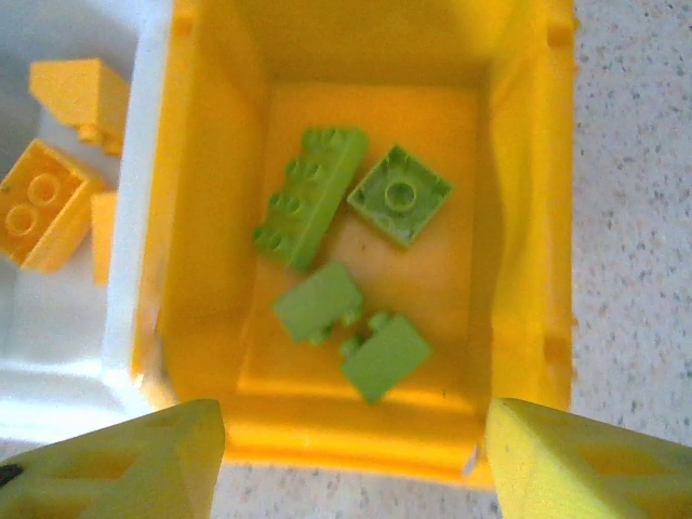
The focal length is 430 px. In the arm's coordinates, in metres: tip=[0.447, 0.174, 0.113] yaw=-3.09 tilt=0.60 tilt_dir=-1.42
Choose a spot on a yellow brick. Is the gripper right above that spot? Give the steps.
Yellow brick: at (47, 191)
Where the gripper would land: (365, 379)
Error right in the picture ≈ -0.134 m
Error up in the picture ≈ 0.078 m
Picture right, in the arm's axes = (cos(yaw), sin(yaw)) = (cos(-3.09), sin(-3.09)) = (-0.999, -0.052)
Picture up, in the arm's axes = (-sin(yaw), cos(yaw)) = (0.052, -0.999)
Move = error right * picture right + error up * picture up = -0.134 * (-0.999, -0.052) + 0.078 * (0.052, -0.999) = (0.138, -0.071) m
Goal = tip + move = (0.447, 0.174) + (0.138, -0.071) = (0.585, 0.103) m
Length of the move = sqrt(0.138^2 + (-0.071)^2) = 0.155 m
Lined up (within 0.02 m)? 0.155 >= 0.02, so no
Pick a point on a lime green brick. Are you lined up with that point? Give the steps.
Lime green brick: at (320, 175)
Where the gripper would land: (365, 379)
Error right in the picture ≈ -0.016 m
Error up in the picture ≈ 0.080 m
Picture right, in the arm's axes = (cos(yaw), sin(yaw)) = (cos(-3.09), sin(-3.09)) = (-0.999, -0.052)
Picture up, in the arm's axes = (-sin(yaw), cos(yaw)) = (0.052, -0.999)
Move = error right * picture right + error up * picture up = -0.016 * (-0.999, -0.052) + 0.080 * (0.052, -0.999) = (0.020, -0.079) m
Goal = tip + move = (0.447, 0.174) + (0.020, -0.079) = (0.467, 0.095) m
Length of the move = sqrt(0.020^2 + (-0.079)^2) = 0.081 m
Lined up (within 0.02 m)? 0.081 >= 0.02, so no
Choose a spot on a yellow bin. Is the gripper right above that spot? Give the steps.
Yellow bin: at (462, 81)
Where the gripper would land: (365, 379)
Error right in the picture ≈ 0.046 m
Error up in the picture ≈ 0.129 m
Picture right, in the arm's axes = (cos(yaw), sin(yaw)) = (cos(-3.09), sin(-3.09)) = (-0.999, -0.052)
Picture up, in the arm's axes = (-sin(yaw), cos(yaw)) = (0.052, -0.999)
Move = error right * picture right + error up * picture up = 0.046 * (-0.999, -0.052) + 0.129 * (0.052, -0.999) = (-0.039, -0.131) m
Goal = tip + move = (0.447, 0.174) + (-0.039, -0.131) = (0.408, 0.043) m
Length of the move = sqrt((-0.039)^2 + (-0.131)^2) = 0.137 m
Lined up (within 0.02 m)? 0.137 >= 0.02, so no
